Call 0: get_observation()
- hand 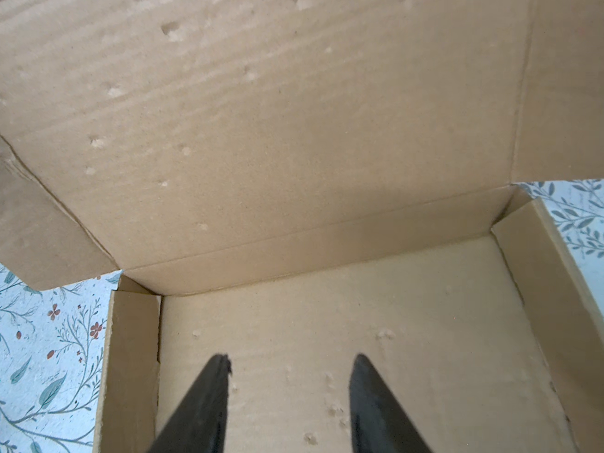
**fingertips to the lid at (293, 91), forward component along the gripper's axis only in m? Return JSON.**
{"answer_m": 0.082}

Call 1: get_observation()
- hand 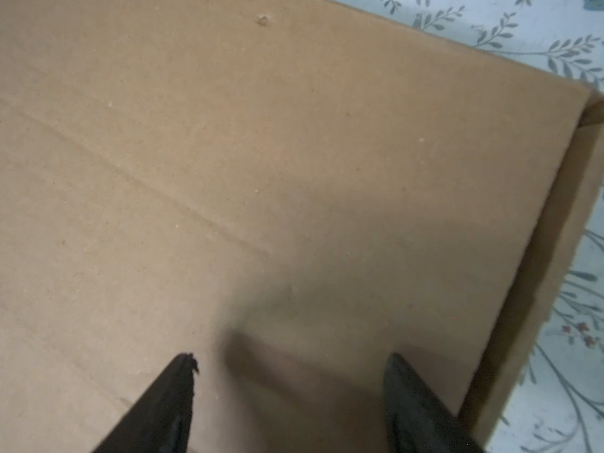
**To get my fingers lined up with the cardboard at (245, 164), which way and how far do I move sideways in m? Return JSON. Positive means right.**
{"right_m": -0.015}

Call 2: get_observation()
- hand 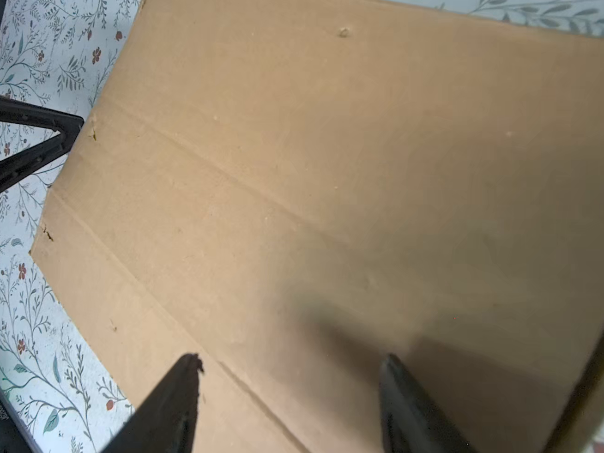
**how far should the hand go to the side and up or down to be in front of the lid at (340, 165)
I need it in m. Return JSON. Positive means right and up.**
{"right_m": 0.023, "up_m": 0.040}

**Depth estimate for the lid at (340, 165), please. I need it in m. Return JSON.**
{"answer_m": 0.127}

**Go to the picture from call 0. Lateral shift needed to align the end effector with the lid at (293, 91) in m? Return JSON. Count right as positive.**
{"right_m": 0.004}

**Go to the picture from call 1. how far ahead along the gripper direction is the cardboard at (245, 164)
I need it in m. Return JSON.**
{"answer_m": 0.048}

